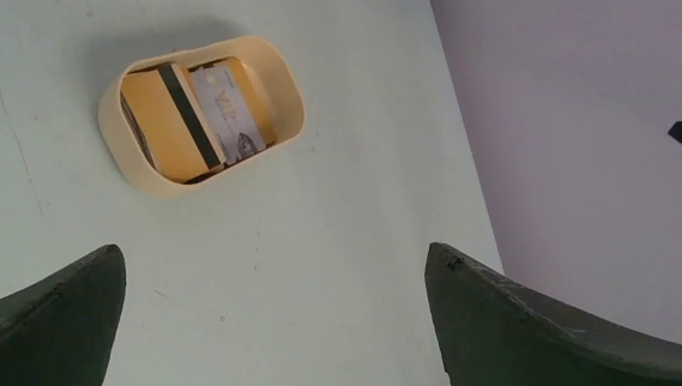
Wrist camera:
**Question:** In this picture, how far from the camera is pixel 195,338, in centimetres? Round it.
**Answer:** 39 centimetres

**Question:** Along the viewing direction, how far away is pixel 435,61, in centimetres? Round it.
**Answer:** 83 centimetres

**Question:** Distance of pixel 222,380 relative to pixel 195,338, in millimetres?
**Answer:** 40 millimetres

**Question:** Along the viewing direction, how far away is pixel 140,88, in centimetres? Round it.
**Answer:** 36 centimetres

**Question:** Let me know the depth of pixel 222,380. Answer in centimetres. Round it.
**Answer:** 39 centimetres

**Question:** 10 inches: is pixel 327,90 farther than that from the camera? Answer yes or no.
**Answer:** yes

